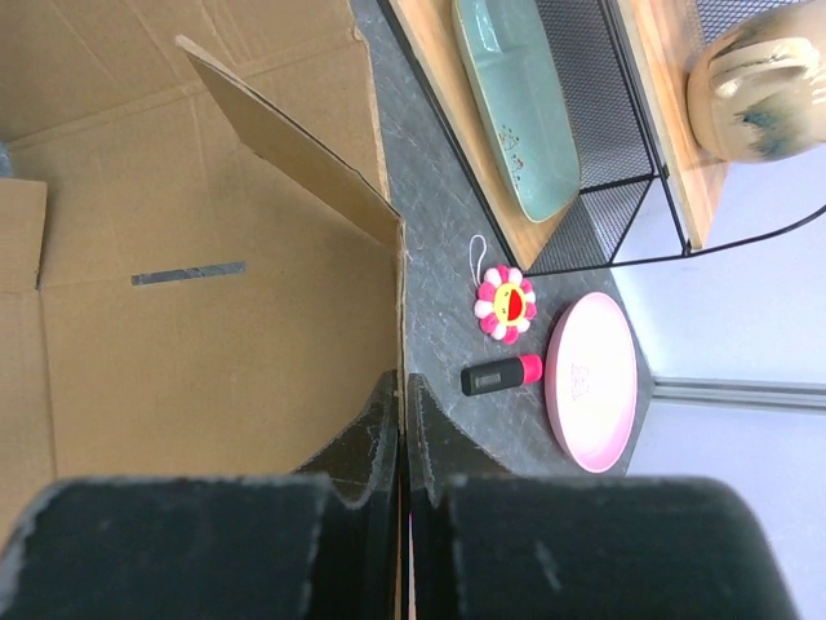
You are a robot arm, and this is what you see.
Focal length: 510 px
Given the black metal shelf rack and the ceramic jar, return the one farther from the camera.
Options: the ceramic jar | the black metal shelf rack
the black metal shelf rack
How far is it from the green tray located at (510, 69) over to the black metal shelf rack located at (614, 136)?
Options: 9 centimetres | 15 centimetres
15 centimetres
